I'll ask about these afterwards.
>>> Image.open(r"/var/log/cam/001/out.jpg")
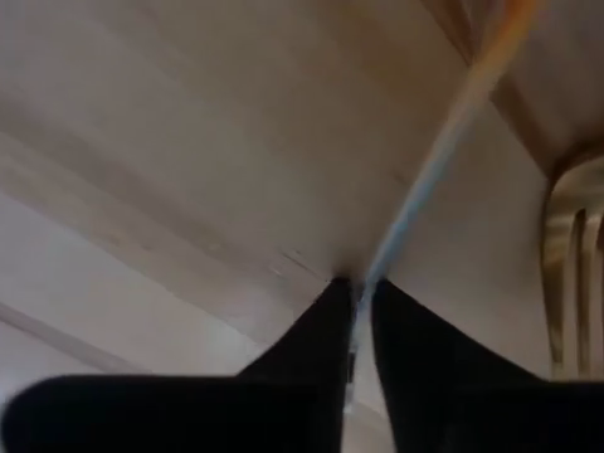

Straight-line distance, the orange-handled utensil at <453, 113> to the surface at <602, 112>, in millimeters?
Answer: ~25 mm
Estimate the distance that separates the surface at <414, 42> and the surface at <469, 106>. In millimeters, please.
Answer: ~15 mm
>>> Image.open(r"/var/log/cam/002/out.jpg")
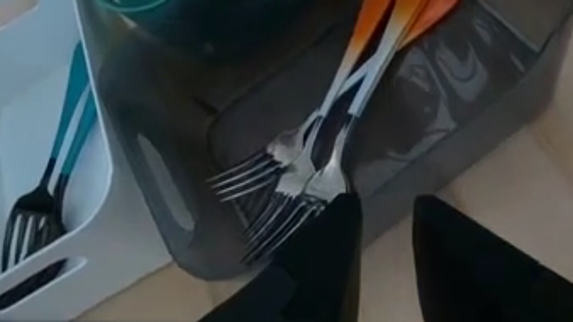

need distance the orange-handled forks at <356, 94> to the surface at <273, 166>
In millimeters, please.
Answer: ~60 mm
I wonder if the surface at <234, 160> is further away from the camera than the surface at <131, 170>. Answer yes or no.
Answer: yes
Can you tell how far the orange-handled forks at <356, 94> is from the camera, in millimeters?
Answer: ~291 mm
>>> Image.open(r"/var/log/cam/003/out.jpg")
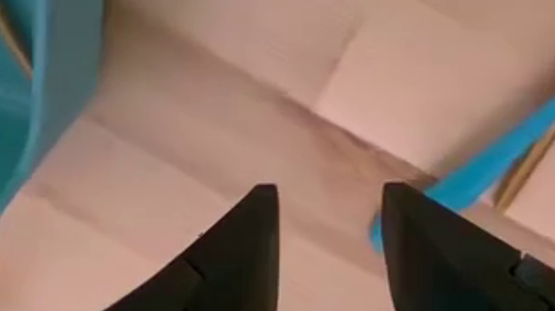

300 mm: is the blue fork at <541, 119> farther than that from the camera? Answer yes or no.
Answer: no
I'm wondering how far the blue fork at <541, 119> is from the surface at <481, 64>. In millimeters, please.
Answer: ~23 mm
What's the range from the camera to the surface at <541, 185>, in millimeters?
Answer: ~175 mm
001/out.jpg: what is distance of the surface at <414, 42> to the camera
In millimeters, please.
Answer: ~64 mm
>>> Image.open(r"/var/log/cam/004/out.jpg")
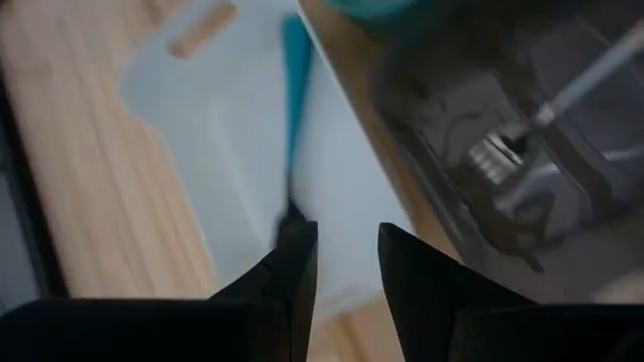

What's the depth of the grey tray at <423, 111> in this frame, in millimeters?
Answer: ~210 mm
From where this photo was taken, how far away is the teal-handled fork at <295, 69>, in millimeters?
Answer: ~240 mm
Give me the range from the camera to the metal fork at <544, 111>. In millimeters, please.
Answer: ~184 mm
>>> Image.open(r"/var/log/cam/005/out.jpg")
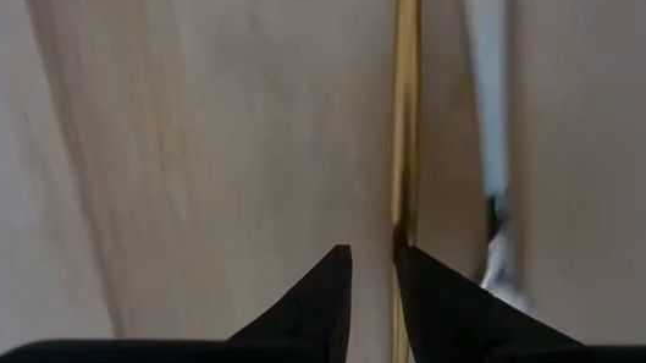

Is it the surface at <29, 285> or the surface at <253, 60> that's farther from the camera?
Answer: the surface at <29, 285>
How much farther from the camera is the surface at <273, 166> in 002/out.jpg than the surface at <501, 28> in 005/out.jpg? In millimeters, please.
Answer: 205 mm
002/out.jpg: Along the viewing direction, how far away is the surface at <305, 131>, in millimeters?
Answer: ~302 mm
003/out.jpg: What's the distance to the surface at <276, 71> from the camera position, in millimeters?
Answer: ~180 mm
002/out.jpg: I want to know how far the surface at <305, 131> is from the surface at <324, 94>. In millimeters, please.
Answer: ~26 mm
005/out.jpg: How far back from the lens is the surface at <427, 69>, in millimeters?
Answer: ~102 mm
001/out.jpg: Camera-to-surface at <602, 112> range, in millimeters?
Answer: ~67 mm
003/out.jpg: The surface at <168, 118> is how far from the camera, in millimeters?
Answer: ~199 mm
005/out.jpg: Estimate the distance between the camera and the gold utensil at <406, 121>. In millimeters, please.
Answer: ~105 mm
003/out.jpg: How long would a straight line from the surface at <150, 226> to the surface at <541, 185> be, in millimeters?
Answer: ~139 mm
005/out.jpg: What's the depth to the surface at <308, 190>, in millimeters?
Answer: ~112 mm
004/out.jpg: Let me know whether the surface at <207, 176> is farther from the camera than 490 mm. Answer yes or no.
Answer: no
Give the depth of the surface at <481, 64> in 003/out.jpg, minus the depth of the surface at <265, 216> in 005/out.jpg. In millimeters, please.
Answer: 48 mm
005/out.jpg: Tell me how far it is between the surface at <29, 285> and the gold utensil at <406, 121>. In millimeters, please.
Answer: ~129 mm
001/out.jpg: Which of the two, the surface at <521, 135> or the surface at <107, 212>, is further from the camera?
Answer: the surface at <107, 212>
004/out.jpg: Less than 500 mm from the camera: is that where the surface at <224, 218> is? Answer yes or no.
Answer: yes
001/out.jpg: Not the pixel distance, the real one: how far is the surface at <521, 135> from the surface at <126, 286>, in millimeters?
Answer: ~92 mm
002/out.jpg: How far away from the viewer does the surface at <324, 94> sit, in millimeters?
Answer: ~312 mm
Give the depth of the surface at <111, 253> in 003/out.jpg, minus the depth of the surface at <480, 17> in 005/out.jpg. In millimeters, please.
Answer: 139 mm
